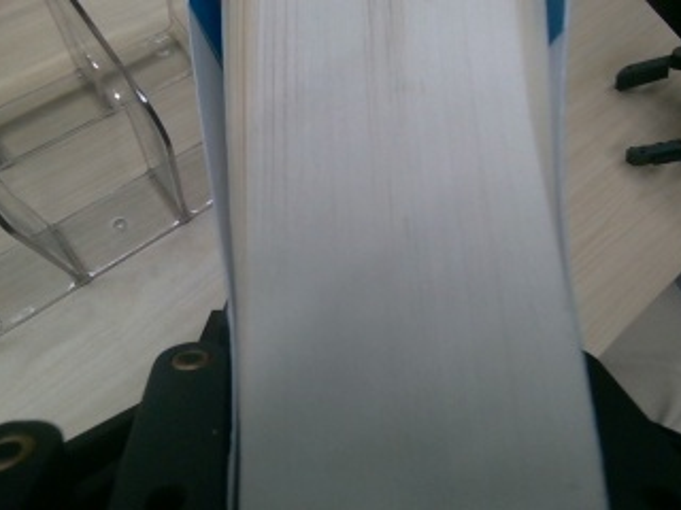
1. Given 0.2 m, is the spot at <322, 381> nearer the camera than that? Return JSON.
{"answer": true}
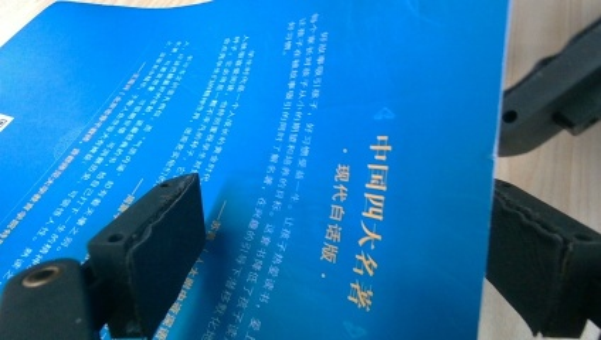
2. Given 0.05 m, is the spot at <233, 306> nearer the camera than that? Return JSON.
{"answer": false}
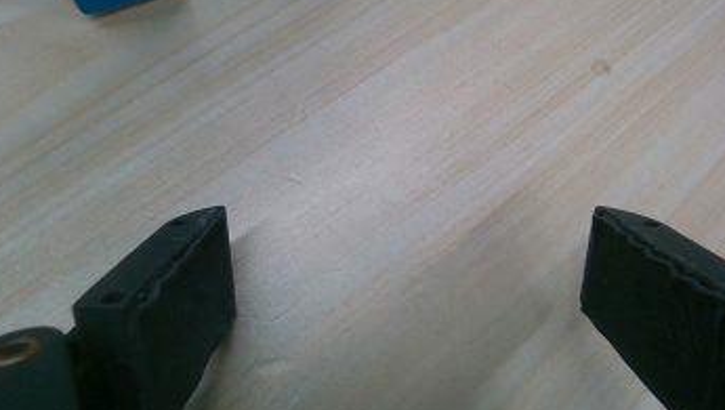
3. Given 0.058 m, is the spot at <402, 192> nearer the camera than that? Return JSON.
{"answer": false}
